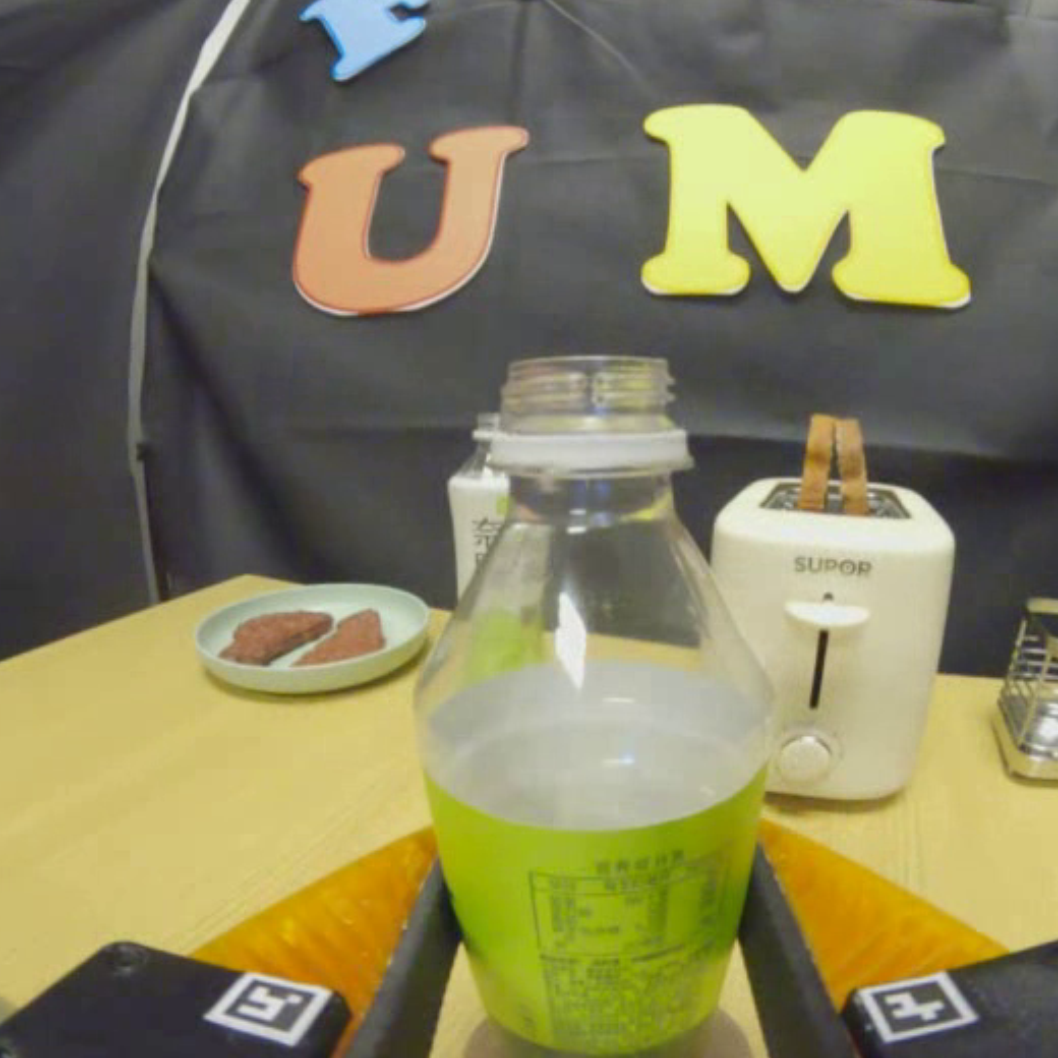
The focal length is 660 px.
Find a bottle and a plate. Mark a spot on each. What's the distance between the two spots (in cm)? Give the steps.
Bottle: pixel (591, 692), depth: about 10.4 cm
Plate: pixel (283, 676), depth: about 45.0 cm
Gap in the image plane: about 25.1 cm
Depth gap = 45.0 - 10.4 = 34.6 cm
Distance = sqrt(gap in the image plane^2 + depth gap^2) = sqrt(25.1^2 + 34.6^2) = 42.7 cm
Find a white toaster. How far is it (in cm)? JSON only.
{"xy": [835, 580], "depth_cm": 31.2}
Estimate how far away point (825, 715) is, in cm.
32.7
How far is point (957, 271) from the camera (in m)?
0.492
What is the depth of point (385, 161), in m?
0.612
